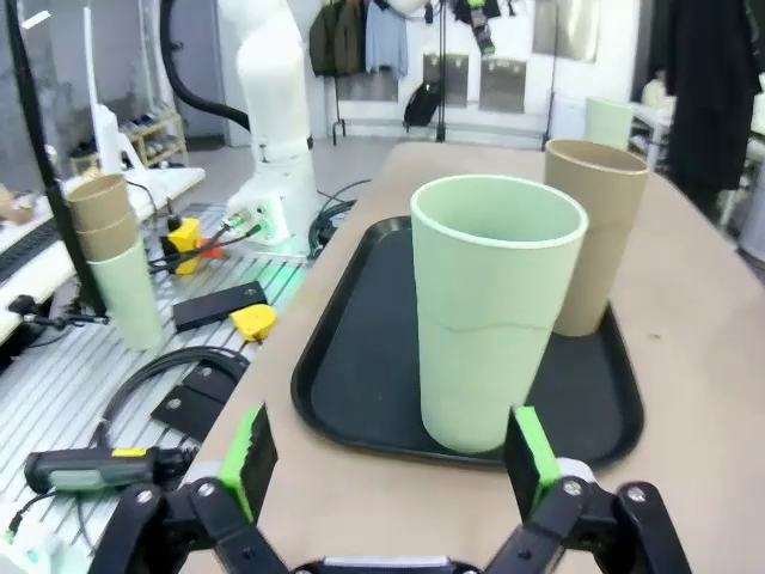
> In the camera's image, would moving the mint cup seen at (510, 278) straight to the left head it toward the brown cup seen at (99, 203)?
yes
> Would it be a mistake to say the mint cup seen at (510, 278) is farther from the camera than the tan cup seen at (606, 178)?
yes
> Should a centred tool travel away from or towards the right side of the frame to grab the brown cup seen at (99, 203)?
away from
> Zoomed in at the bottom of this image and scrolling up, which of the tan cup seen at (606, 178) or the mint cup seen at (510, 278) comes into view first?
the mint cup
> Would a stick that only spans the distance from the camera to the mint cup seen at (510, 278) be long enough to touch the brown cup seen at (99, 203) from the camera?
no
> If the robot turned its wrist camera as little as possible so that the tan cup seen at (606, 178) ended up dead centre, would it turn right or left?
right
